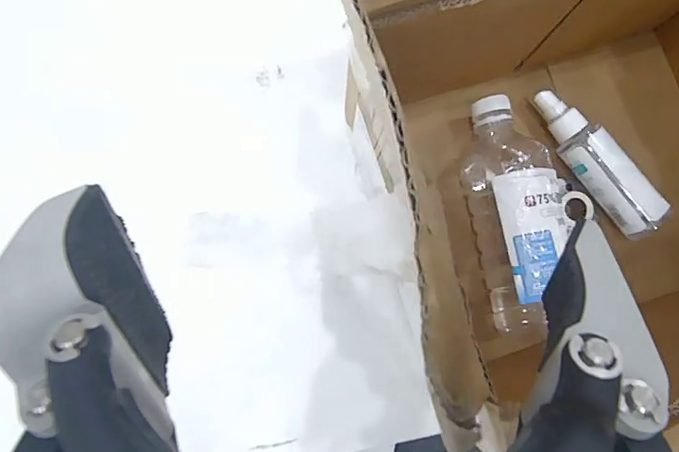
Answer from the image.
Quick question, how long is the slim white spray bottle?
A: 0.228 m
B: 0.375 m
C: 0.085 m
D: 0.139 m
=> D
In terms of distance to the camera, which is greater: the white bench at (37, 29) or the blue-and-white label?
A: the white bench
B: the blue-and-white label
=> A
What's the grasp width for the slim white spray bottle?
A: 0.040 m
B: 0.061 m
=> A
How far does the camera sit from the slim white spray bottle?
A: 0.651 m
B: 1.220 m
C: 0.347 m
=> C
